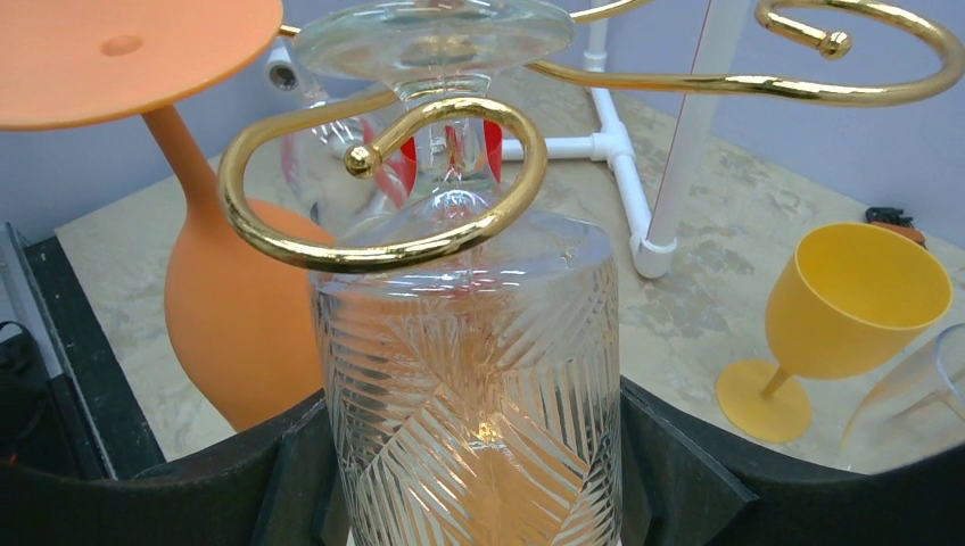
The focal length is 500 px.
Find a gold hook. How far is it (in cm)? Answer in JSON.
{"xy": [299, 253], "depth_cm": 7.1}
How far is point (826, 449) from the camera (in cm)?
38.3
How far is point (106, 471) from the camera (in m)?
0.396
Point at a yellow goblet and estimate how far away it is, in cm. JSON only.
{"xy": [863, 289], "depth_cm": 32.4}
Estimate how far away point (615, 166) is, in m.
0.582
